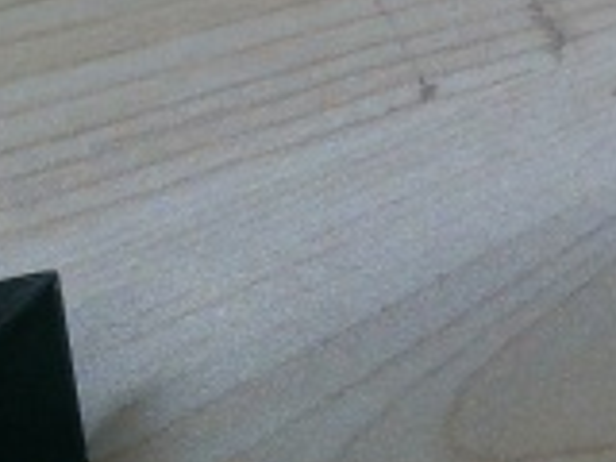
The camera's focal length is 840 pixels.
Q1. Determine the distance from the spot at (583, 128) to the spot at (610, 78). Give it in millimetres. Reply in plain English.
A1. Measured point to point, the spot at (583, 128) and the spot at (610, 78) are 10 millimetres apart.

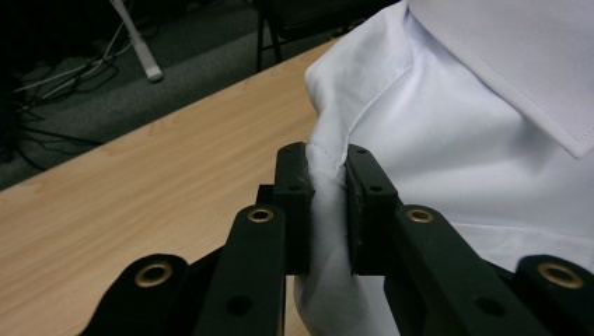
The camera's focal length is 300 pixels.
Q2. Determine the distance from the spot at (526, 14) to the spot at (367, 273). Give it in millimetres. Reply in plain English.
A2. Measured point to point, the spot at (526, 14) and the spot at (367, 273) are 154 millimetres apart.

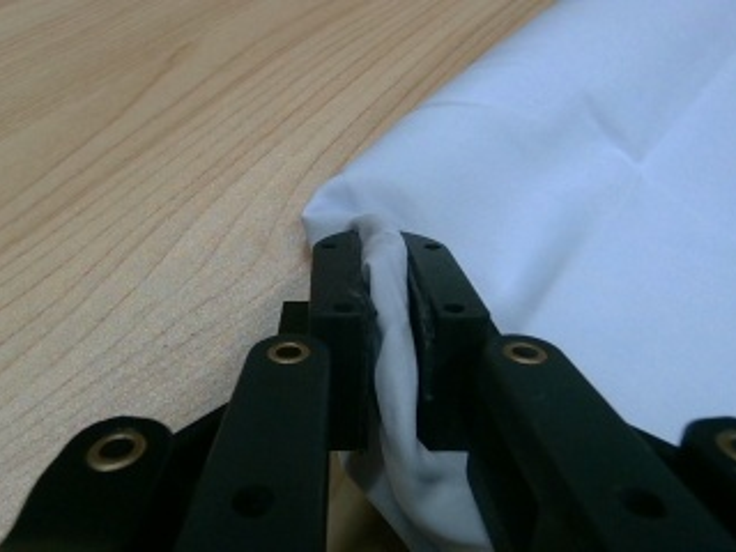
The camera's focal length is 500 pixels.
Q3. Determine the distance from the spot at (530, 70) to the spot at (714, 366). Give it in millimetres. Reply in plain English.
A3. Measured point to point, the spot at (530, 70) and the spot at (714, 366) are 73 millimetres apart.

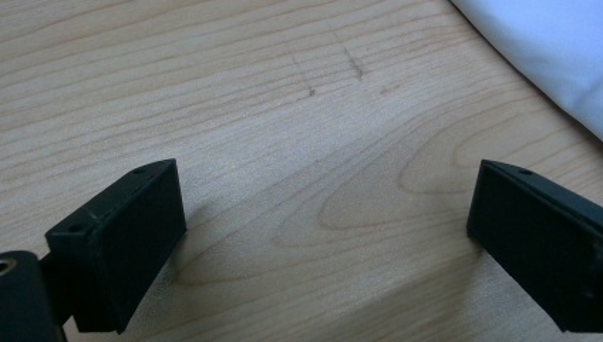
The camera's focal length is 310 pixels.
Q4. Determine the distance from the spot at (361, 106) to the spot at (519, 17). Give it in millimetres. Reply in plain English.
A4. Measured point to point, the spot at (361, 106) and the spot at (519, 17) are 72 millimetres apart.

